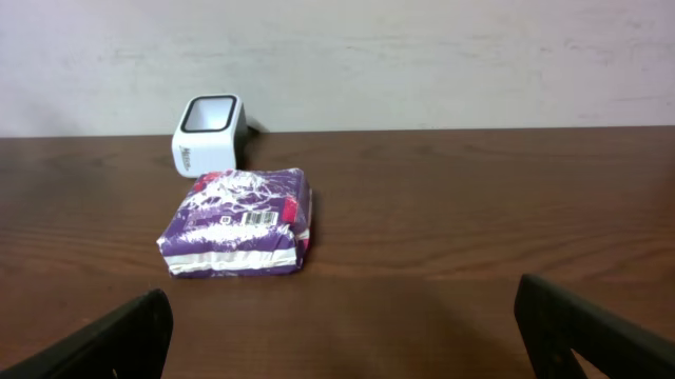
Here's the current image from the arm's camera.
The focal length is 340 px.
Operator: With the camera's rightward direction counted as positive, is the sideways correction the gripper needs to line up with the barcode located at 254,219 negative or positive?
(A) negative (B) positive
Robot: (A)
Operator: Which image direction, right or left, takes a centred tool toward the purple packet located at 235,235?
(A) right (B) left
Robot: (B)
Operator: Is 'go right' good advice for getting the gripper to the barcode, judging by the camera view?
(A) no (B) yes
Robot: (A)
